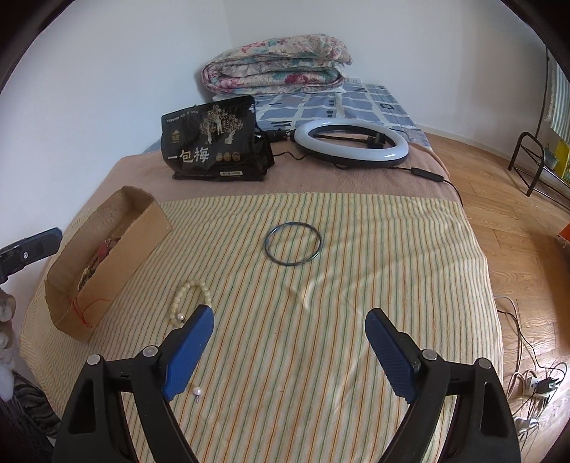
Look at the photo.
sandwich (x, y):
Not in the image.
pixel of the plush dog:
No plush dog in view.
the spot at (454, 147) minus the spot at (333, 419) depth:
923 mm.
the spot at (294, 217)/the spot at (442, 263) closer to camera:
The spot at (442, 263).
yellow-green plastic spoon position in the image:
Yellow-green plastic spoon not found.
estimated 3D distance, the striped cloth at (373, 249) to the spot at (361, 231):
31 mm.
